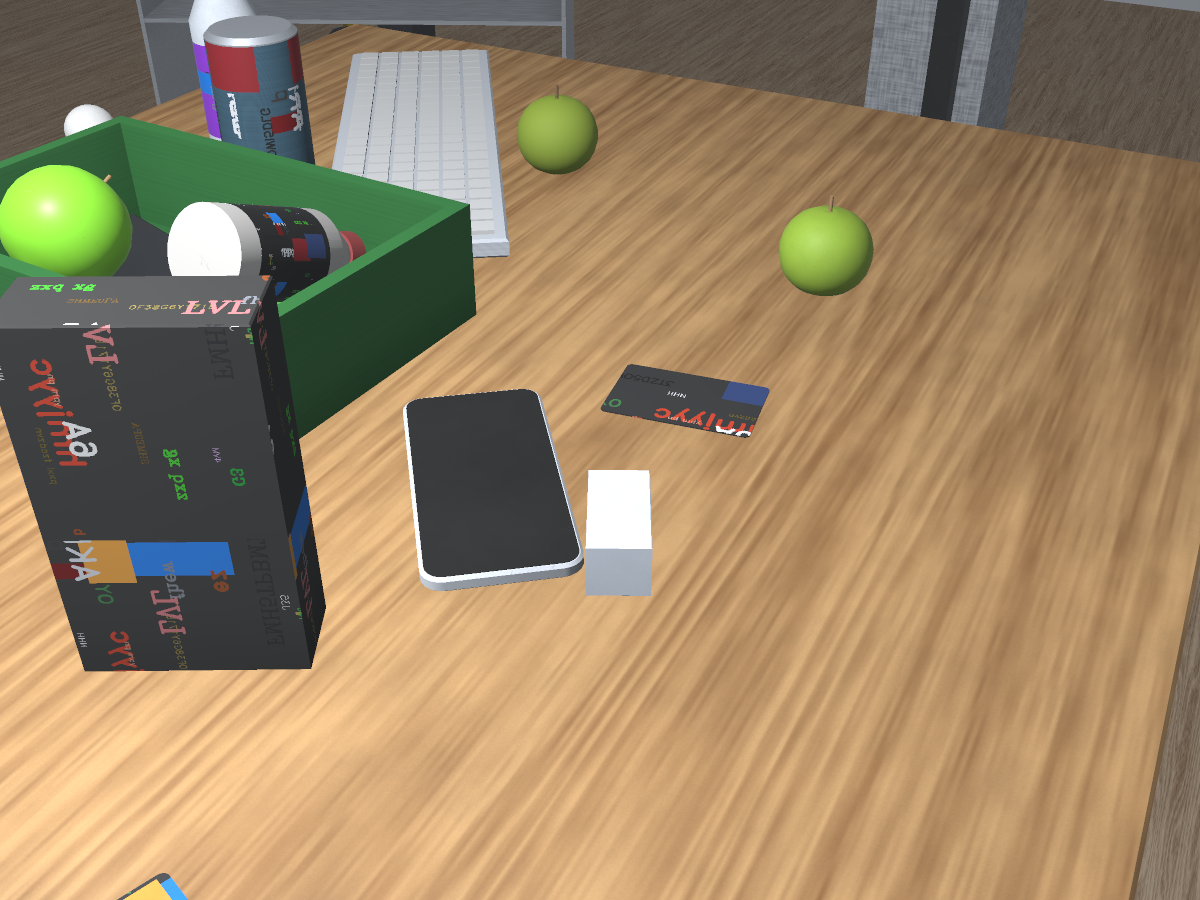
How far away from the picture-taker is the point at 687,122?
108.4 centimetres

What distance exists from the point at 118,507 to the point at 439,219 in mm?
311

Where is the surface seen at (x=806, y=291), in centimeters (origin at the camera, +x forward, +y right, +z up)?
(80.5, 13.3, 10.2)

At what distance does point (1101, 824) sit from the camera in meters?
0.466

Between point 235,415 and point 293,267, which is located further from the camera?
point 293,267

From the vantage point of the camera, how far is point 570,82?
3.845 feet

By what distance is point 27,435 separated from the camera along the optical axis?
0.462 m

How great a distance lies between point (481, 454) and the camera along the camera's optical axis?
2.135 feet

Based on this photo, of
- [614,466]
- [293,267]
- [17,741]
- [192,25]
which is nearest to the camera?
[17,741]

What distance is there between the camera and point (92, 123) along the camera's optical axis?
991 millimetres

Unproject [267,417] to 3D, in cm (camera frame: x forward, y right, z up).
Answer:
(46.0, -12.3, 1.2)

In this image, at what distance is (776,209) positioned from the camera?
93.1 centimetres

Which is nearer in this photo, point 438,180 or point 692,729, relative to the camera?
point 692,729

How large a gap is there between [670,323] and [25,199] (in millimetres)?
382

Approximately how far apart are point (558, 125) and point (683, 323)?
24.6 cm

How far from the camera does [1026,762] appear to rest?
491 millimetres

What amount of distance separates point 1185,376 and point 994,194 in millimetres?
272
